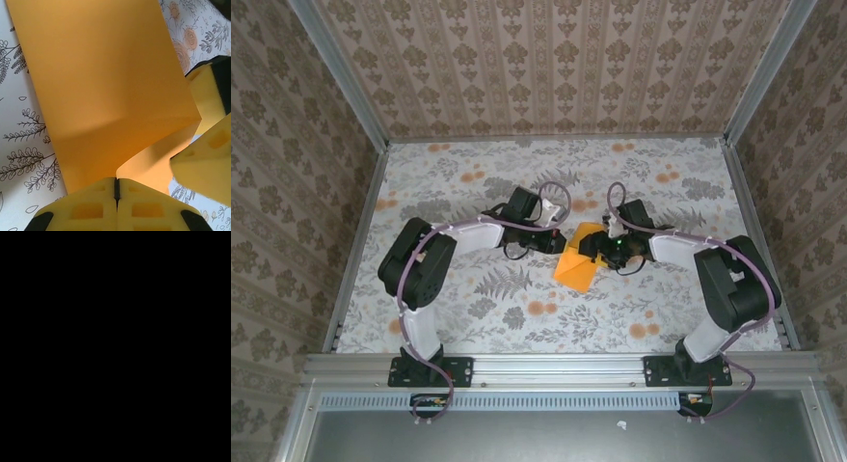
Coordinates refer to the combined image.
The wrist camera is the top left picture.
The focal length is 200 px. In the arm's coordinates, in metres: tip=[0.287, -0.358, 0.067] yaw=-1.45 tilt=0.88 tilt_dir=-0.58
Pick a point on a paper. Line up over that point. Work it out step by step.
Paper: at (101, 77)
Where the gripper would land: (77, 180)
Error right in the picture ~ 0.006 m
Error up in the picture ~ 0.062 m
Picture right, in the arm's axes = (cos(yaw), sin(yaw)) = (cos(-1.45), sin(-1.45)) = (0.121, -0.993)
Picture up, in the arm's axes = (-sin(yaw), cos(yaw)) = (0.993, 0.121)
Move = error right * picture right + error up * picture up = 0.006 * (0.121, -0.993) + 0.062 * (0.993, 0.121) = (0.062, 0.002) m
New position = tip + move = (0.287, -0.358) + (0.062, 0.002) = (0.349, -0.356) m
Length of the move = sqrt(0.062**2 + 0.002**2) = 0.062 m
Lined up before the move (within 0.02 m)? 0.062 >= 0.02, so no
